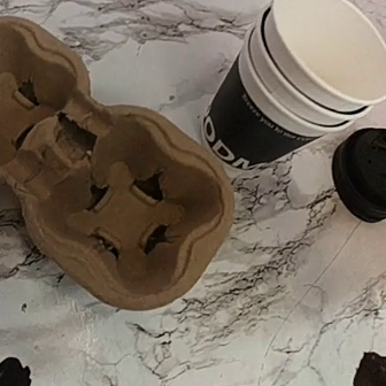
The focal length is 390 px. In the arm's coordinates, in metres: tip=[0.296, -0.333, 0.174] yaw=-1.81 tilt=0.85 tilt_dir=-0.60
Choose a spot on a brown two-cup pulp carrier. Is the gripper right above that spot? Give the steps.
Brown two-cup pulp carrier: at (71, 156)
Spot straight below the gripper: (100, 342)
Error right in the picture ≈ -0.030 m
Error up in the picture ≈ 0.105 m
Picture right, in the arm's axes = (cos(yaw), sin(yaw)) = (cos(-1.81), sin(-1.81)) = (-0.237, -0.972)
Picture up, in the arm's axes = (-sin(yaw), cos(yaw)) = (0.972, -0.237)
Move = error right × picture right + error up × picture up = -0.030 × (-0.237, -0.972) + 0.105 × (0.972, -0.237) = (0.109, 0.004) m
New position = tip + move = (0.296, -0.333) + (0.109, 0.004) = (0.405, -0.329) m
Distance to move = √(0.109² + 0.004²) = 0.109 m
Lined up (within 0.02 m)? 0.109 ≥ 0.02, so no
